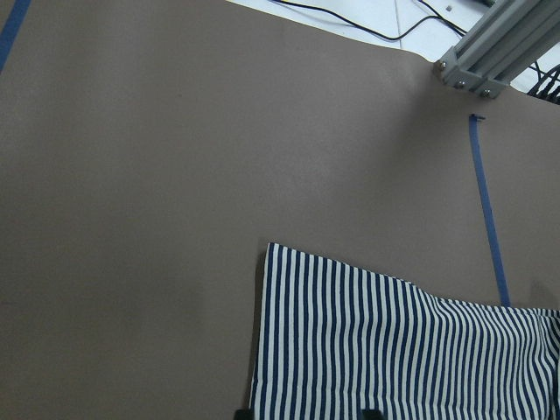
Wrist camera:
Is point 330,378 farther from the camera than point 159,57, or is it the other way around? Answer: Point 159,57
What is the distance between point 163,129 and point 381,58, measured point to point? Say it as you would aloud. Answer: Two hundred thirty-two millimetres
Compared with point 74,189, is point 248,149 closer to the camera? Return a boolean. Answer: False
